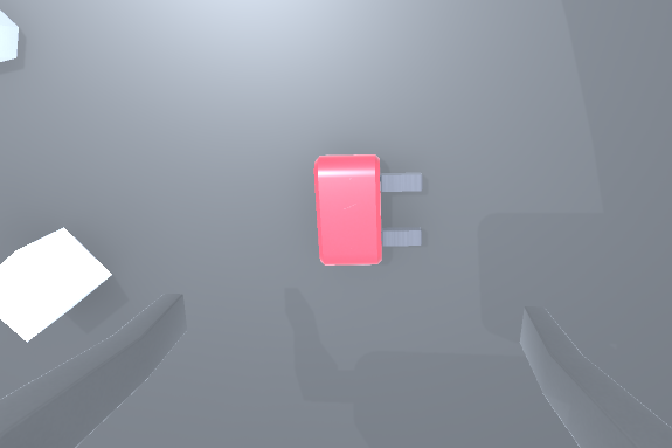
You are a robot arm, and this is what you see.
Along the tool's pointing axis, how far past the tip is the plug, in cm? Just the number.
5.1
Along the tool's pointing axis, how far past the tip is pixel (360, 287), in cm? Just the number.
6.7
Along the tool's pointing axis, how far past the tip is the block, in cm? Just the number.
3.8
